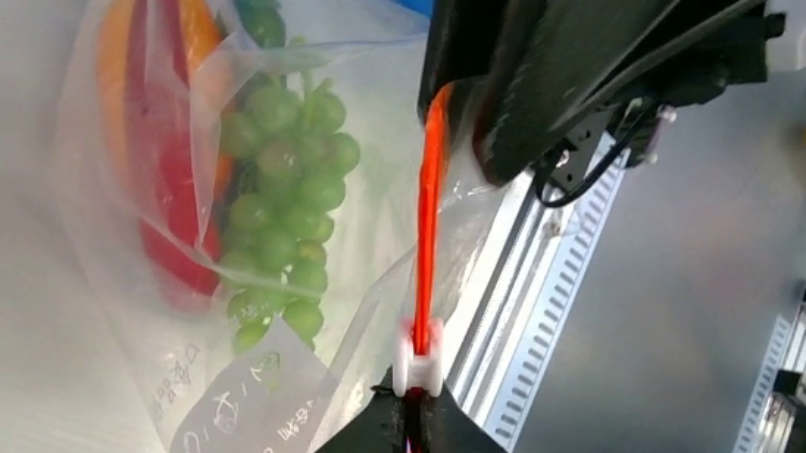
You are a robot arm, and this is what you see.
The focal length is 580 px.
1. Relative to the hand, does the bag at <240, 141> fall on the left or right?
Left.
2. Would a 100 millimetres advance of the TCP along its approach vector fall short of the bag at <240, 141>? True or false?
True.
